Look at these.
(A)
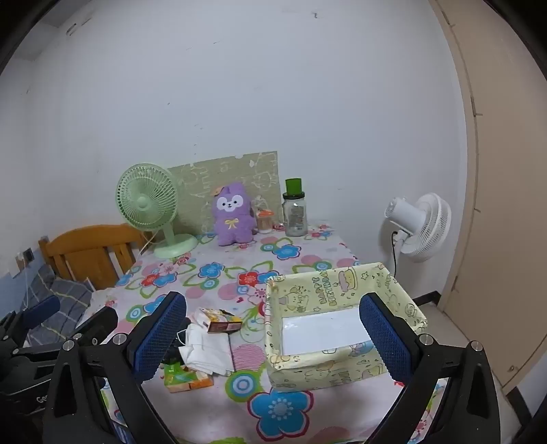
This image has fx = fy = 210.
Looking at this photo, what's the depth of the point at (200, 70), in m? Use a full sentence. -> The z-distance from the camera to the point at (200, 70) is 0.574m.
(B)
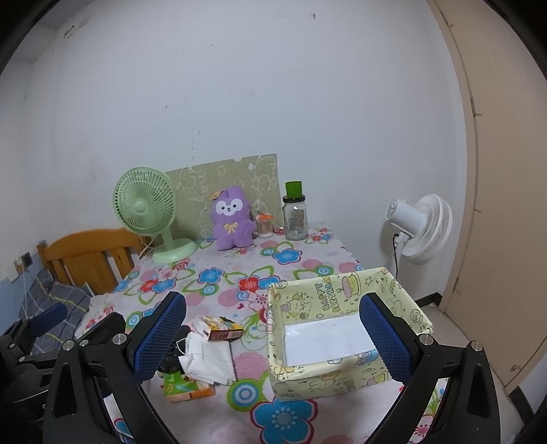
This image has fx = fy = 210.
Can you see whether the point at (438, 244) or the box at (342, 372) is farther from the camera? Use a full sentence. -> Given the point at (438, 244) and the box at (342, 372), the farther one from the lens is the point at (438, 244).
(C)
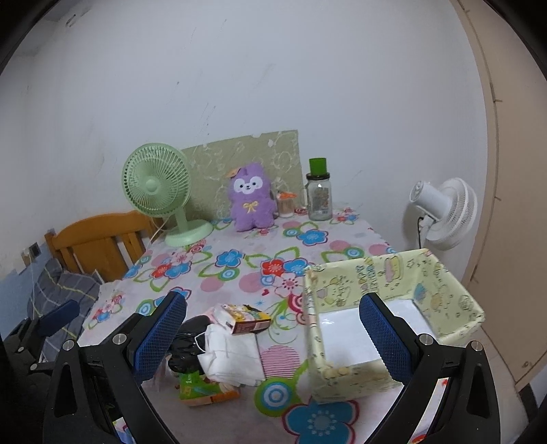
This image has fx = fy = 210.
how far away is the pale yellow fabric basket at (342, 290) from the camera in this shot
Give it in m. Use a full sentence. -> The pale yellow fabric basket at (342, 290) sits 0.274m from the camera.
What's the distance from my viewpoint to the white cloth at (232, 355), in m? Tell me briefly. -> The depth at the white cloth at (232, 355) is 0.215m.
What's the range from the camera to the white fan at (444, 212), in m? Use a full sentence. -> The range from the camera to the white fan at (444, 212) is 0.560m.
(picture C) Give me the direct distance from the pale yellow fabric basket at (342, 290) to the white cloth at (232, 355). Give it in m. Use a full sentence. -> The pale yellow fabric basket at (342, 290) and the white cloth at (232, 355) are 0.168m apart.
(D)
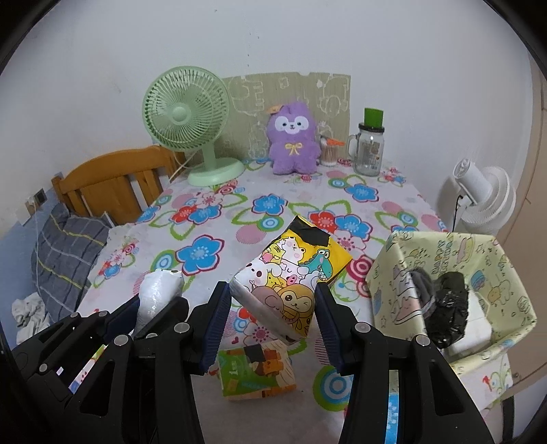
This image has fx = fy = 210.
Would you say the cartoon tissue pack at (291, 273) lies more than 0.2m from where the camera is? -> no
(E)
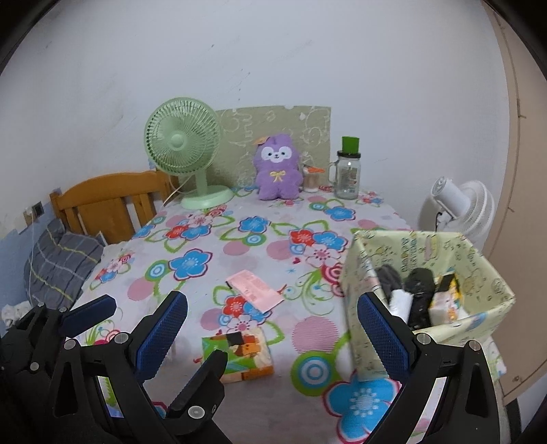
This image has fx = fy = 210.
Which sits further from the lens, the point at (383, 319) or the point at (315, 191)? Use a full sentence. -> Between the point at (315, 191) and the point at (383, 319), the one lying at greater depth is the point at (315, 191).
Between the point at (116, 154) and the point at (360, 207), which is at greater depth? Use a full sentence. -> Seen from the camera, of the point at (116, 154) and the point at (360, 207) the further one is the point at (116, 154).
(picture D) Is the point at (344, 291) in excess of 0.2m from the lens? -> yes
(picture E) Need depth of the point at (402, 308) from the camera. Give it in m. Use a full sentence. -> Seen from the camera, the point at (402, 308) lies at a depth of 0.185m.
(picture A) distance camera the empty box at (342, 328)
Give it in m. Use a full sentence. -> The distance between the lens and the empty box at (342, 328) is 0.309m.
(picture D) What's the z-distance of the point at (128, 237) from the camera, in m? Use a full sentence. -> Along the camera's viewing axis, the point at (128, 237) is 0.387m out.
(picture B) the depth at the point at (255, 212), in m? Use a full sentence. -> The z-distance from the camera to the point at (255, 212) is 0.788m.
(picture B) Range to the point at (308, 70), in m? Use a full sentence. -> The image puts the point at (308, 70) at a depth of 0.600m.
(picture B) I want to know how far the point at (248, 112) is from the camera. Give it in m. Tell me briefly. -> From the lens, the point at (248, 112) is about 0.651m away.
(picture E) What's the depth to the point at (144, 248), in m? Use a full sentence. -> Relative to the camera, the point at (144, 248) sits at a depth of 0.411m.
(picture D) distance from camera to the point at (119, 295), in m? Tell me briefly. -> The point at (119, 295) appears at a camera distance of 0.268m.
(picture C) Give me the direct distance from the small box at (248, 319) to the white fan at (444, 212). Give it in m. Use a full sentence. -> The small box at (248, 319) and the white fan at (444, 212) are 0.738m apart.
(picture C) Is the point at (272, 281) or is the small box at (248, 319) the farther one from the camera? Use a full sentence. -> Given the point at (272, 281) and the small box at (248, 319), the farther one from the lens is the point at (272, 281).
